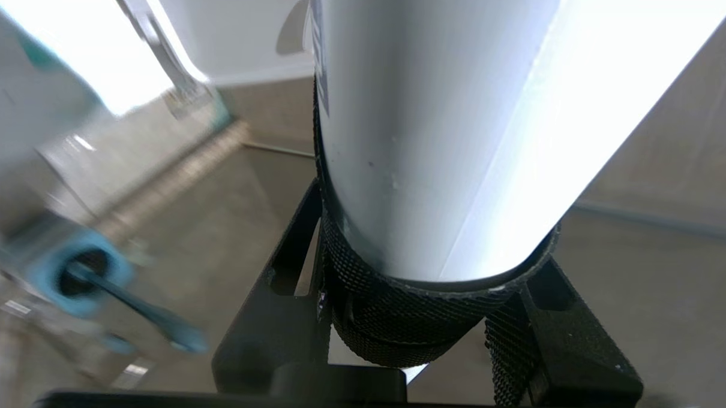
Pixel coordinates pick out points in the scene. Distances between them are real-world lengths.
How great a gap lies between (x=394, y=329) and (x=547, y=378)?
0.033 m

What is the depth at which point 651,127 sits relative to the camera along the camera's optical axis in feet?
1.538

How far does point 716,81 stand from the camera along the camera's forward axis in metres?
0.412

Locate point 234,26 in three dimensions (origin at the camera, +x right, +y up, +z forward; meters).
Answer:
(-0.095, 0.131, 0.286)

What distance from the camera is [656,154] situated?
1.594 ft

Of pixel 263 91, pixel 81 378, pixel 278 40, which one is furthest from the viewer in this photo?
pixel 263 91

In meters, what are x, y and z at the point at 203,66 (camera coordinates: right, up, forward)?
(-0.134, 0.116, 0.326)

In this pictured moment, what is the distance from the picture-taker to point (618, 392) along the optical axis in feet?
0.204

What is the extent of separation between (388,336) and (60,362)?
2.295ft

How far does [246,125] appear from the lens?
0.867 meters

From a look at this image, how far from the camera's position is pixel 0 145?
0.287 m

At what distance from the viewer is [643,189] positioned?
1.700 ft

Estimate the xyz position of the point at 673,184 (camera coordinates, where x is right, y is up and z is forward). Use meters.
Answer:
(0.411, 0.026, 0.495)

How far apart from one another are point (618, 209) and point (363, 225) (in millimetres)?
607

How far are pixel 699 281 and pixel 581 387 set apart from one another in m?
0.563

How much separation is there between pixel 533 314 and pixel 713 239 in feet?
1.966

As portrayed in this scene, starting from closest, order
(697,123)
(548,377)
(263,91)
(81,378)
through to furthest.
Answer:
(548,377) → (697,123) → (81,378) → (263,91)

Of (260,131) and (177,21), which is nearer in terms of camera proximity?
(177,21)

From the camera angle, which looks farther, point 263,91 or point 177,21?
point 263,91

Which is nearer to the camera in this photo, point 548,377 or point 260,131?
point 548,377

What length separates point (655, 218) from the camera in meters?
0.526

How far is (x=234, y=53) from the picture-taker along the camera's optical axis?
30.4 cm
